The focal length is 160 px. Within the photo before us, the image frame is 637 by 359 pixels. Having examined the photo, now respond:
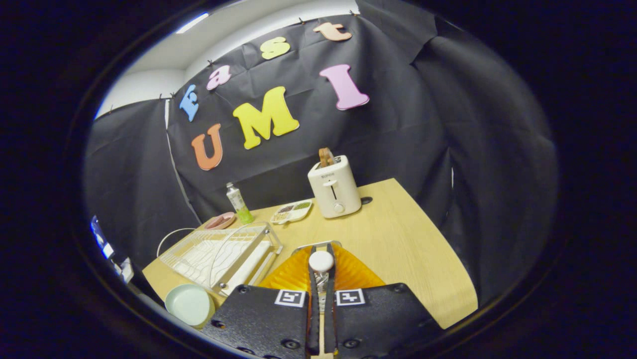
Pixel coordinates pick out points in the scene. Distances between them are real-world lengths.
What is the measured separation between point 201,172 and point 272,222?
756 mm

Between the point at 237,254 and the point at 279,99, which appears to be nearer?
the point at 237,254

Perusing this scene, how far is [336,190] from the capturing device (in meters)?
0.413

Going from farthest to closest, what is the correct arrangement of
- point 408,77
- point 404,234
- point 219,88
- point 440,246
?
point 219,88, point 408,77, point 404,234, point 440,246

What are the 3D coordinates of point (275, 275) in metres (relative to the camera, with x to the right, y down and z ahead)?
(-0.030, 0.068, 0.082)

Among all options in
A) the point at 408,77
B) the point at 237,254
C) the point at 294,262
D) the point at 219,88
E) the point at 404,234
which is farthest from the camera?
the point at 219,88

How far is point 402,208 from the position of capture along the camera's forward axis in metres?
0.386

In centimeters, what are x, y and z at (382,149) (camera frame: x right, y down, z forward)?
(26.4, -16.9, 66.2)

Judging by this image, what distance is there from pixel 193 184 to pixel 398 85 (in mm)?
1448

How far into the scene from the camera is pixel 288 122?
0.694 m

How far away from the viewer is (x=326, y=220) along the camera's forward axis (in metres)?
0.461

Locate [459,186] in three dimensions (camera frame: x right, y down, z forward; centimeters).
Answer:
(70.5, 1.8, 59.9)

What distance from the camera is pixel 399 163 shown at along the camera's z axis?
667 millimetres

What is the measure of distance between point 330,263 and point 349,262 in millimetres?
16

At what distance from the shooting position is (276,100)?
2.193ft

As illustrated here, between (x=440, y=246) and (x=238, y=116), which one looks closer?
(x=440, y=246)

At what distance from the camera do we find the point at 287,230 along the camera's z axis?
463 millimetres

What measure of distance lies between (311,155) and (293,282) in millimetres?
682

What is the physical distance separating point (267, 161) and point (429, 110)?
849 millimetres

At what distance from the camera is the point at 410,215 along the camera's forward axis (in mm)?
341

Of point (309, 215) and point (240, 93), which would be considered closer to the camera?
point (309, 215)

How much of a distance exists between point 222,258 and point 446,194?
3.324 ft

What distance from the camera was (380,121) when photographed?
62.4 cm
